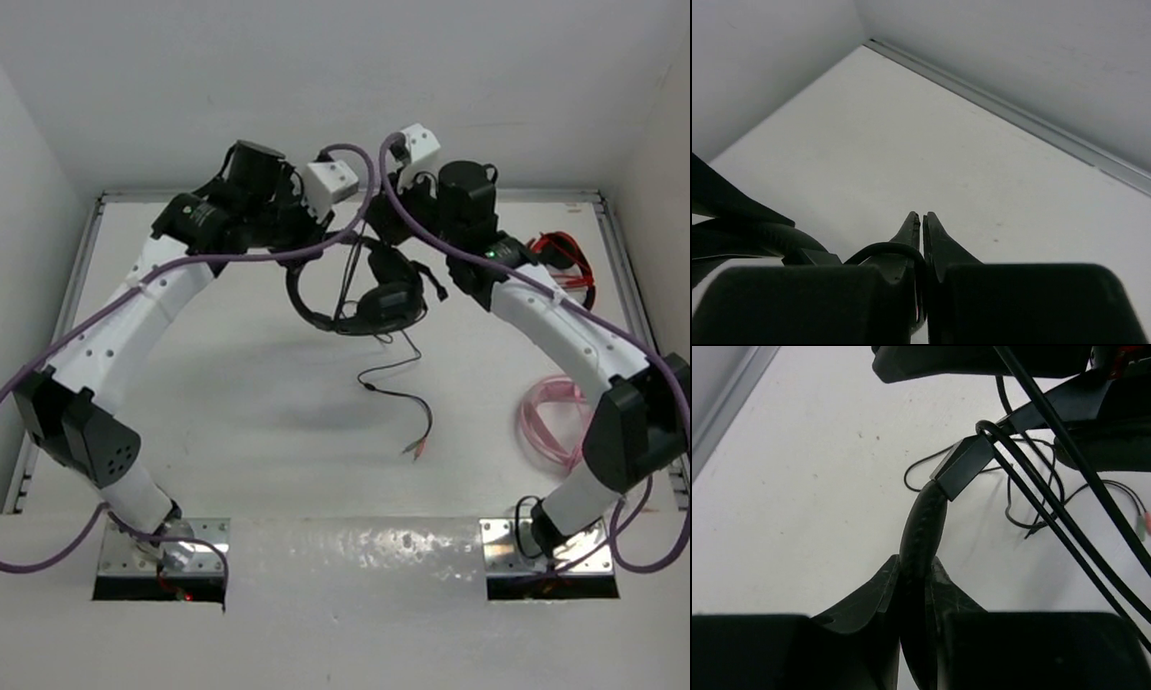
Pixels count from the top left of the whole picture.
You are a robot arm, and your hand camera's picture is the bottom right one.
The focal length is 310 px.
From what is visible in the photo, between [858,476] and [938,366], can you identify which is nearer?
[938,366]

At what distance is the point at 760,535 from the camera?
0.458m

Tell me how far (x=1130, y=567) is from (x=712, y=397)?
665 mm

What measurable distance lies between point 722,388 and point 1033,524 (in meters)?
0.523

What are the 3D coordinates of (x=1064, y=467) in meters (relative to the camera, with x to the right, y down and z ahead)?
(0.191, -0.068, 0.409)

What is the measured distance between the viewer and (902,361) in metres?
0.118

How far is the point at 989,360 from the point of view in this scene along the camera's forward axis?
115 mm

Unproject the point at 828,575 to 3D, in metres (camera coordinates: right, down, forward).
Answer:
(-0.135, 0.082, 0.443)

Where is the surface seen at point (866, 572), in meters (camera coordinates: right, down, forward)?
(-0.079, 0.075, 0.437)

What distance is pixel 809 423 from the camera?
0.456m

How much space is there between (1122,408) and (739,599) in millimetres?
515

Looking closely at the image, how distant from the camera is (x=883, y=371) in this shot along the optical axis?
0.124 m

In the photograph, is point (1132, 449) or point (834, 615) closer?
point (834, 615)

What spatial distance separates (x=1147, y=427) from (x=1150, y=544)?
35.9cm

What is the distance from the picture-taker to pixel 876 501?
1.442ft

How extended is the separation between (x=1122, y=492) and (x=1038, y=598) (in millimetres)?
176

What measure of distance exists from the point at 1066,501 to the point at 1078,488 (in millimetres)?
25

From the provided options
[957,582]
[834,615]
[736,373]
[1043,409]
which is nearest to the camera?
[834,615]

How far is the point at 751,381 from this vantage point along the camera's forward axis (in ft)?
1.585

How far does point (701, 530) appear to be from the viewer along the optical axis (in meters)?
0.470

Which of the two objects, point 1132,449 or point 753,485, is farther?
point 753,485

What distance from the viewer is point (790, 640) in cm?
3.7

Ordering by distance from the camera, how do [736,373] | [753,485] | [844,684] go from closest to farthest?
[844,684]
[753,485]
[736,373]
